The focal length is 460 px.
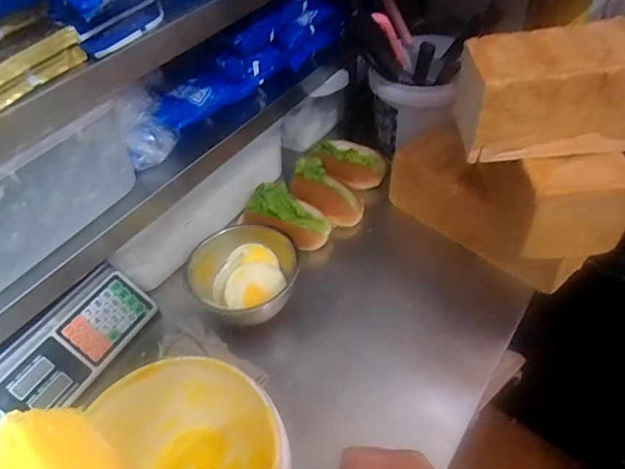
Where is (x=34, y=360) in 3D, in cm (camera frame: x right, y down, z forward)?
(-38.9, 17.6, 62.5)

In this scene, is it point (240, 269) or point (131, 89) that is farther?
point (240, 269)

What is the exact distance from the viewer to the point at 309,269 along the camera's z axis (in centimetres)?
81.2

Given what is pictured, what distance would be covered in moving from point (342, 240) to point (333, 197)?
8.0cm

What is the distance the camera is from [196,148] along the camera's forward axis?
2.540 feet

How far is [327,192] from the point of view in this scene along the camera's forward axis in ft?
2.76

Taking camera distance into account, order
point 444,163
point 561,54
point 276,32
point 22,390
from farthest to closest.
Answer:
point 276,32
point 444,163
point 22,390
point 561,54

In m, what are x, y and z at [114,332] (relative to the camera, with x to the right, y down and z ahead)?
(-0.305, 0.151, 0.691)

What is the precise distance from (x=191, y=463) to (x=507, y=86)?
582 millimetres

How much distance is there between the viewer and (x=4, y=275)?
0.53m

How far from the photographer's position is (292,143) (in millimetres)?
989

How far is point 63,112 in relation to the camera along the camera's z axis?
1.618 feet

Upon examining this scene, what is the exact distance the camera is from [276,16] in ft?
2.59

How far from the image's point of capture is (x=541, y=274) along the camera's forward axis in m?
0.69

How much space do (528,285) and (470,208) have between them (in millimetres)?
152

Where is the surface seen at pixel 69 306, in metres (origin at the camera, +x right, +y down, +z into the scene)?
(-0.363, 0.108, 0.670)

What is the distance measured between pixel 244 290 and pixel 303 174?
287 mm

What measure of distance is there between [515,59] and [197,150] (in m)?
0.50

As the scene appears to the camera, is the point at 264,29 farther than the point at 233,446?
Yes

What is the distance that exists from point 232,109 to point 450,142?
1.234ft

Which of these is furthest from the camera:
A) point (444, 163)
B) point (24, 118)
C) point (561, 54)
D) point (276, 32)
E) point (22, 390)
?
point (276, 32)

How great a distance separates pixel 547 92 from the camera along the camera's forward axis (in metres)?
0.51

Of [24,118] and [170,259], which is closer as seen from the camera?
[24,118]
